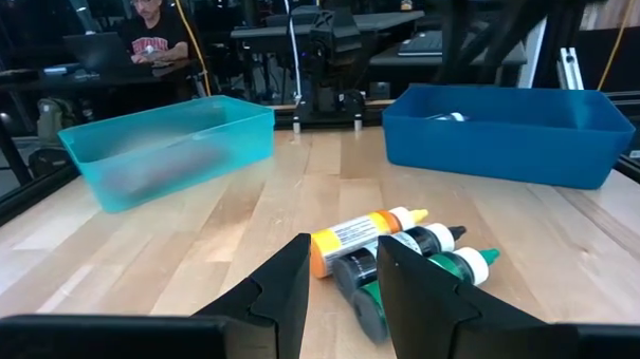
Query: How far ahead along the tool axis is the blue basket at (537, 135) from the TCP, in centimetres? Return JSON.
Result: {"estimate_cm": 26.2}
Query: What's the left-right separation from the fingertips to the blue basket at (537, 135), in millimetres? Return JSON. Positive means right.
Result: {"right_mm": 230}
